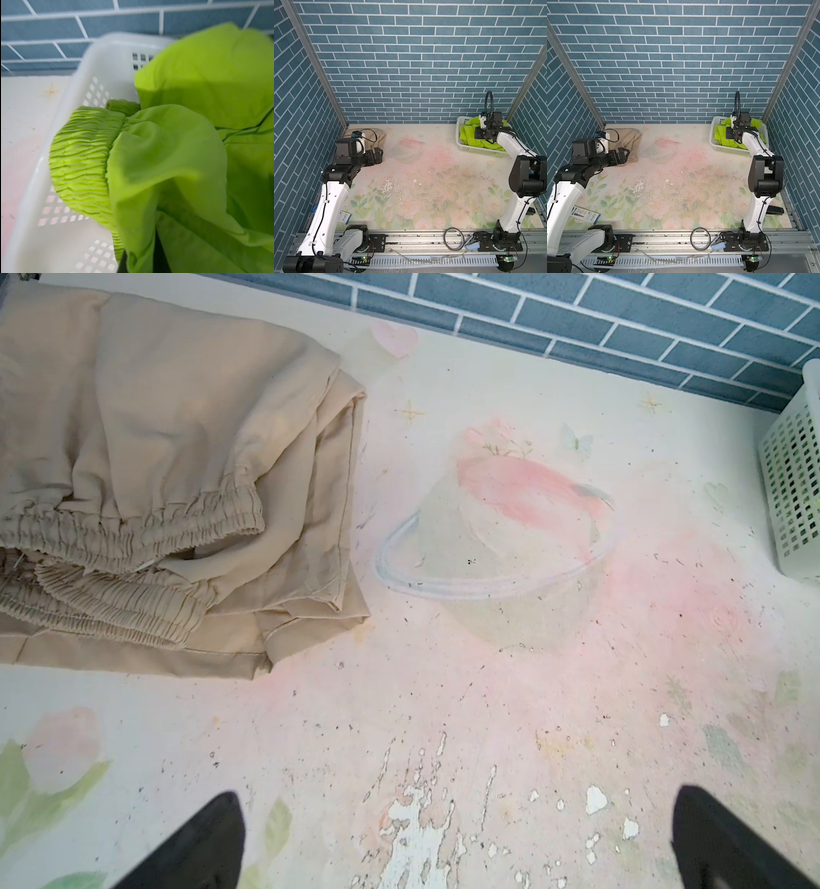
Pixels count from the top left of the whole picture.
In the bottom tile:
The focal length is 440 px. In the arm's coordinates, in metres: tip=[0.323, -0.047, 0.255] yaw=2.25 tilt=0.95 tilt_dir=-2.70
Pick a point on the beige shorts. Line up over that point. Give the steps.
Beige shorts: at (153, 481)
Where the gripper would land: (342, 789)
Gap right in the picture: about -0.155 m
Gap up in the picture: about 0.185 m
Picture right, in the arm's axes = (cos(yaw), sin(yaw)) = (cos(2.25), sin(2.25)) = (-0.628, 0.778)
Picture up, in the arm's axes = (-sin(yaw), cos(yaw)) = (-0.778, -0.628)
Move = gap right * picture right + gap up * picture up = -0.155 * (-0.628, 0.778) + 0.185 * (-0.778, -0.628) = (-0.047, -0.237) m
Goal = tip + move = (0.323, -0.047) + (-0.047, -0.237) = (0.276, -0.284) m
Distance to move = sqrt((-0.047)^2 + (-0.237)^2) = 0.242 m
Already lined up (within 0.02 m)? 0.242 >= 0.02, so no
